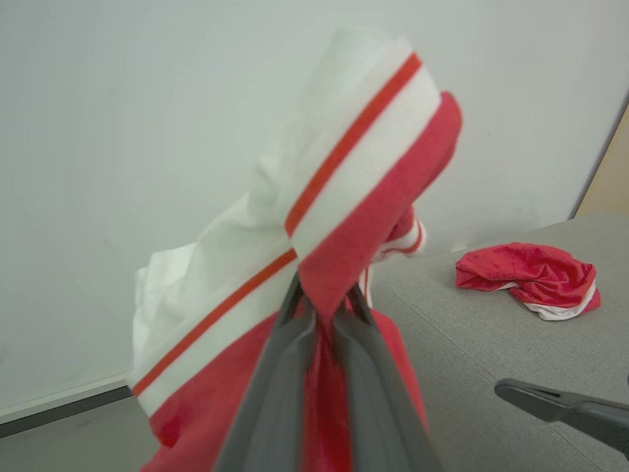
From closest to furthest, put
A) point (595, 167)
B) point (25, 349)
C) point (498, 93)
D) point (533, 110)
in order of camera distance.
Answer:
1. point (25, 349)
2. point (498, 93)
3. point (533, 110)
4. point (595, 167)

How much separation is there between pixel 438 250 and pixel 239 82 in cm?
78.4

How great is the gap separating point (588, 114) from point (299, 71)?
1139 mm

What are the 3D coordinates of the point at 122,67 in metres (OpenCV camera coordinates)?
(-0.272, -0.240, 0.456)

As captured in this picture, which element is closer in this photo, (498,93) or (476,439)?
(476,439)

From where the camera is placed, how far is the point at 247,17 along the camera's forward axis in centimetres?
50.9

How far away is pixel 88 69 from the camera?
0.44 metres

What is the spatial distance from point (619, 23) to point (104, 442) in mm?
1762

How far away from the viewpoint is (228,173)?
0.60 meters

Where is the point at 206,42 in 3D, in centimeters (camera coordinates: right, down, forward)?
(-16.5, -29.7, 49.5)

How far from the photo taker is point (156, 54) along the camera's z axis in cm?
47.0

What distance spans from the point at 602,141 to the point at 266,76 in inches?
54.29

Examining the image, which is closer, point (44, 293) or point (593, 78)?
point (44, 293)

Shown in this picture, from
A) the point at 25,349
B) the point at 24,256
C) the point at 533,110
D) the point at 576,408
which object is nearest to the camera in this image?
the point at 576,408

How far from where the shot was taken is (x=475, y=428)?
1.389 ft

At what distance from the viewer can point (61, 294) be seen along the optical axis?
535 millimetres

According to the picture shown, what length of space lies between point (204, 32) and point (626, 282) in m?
0.85

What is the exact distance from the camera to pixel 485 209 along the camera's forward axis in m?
1.06

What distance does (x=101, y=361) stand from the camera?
2.046 feet

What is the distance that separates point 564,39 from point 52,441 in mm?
1572

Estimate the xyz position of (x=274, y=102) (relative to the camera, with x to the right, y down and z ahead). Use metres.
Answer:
(-0.071, -0.241, 0.586)

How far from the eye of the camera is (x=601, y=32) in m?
0.93

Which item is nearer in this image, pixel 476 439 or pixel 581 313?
pixel 476 439
